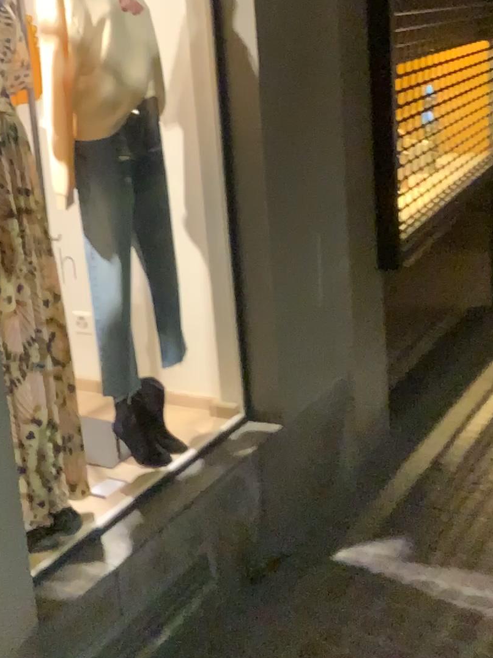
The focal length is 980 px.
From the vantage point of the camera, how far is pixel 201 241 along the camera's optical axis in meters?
3.34

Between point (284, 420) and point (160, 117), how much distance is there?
1117mm

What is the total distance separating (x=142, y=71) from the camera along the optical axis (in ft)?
9.10

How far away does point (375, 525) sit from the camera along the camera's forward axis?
360 centimetres

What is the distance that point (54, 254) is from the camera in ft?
8.90

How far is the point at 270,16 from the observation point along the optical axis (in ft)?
10.1

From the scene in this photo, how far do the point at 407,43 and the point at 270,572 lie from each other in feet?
7.61

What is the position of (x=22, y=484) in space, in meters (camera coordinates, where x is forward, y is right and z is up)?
(2.60, -0.59, -0.41)

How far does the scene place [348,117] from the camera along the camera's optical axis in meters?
3.70

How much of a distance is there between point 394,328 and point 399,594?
6.15ft

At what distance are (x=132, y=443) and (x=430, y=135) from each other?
236cm

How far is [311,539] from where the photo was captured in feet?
11.5

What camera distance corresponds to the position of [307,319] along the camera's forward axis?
3462 mm

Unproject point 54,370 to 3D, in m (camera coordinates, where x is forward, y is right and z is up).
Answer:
(2.65, -0.52, -0.11)

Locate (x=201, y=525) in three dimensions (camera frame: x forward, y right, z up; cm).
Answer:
(298, -13, -59)

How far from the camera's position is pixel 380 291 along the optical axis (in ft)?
14.0
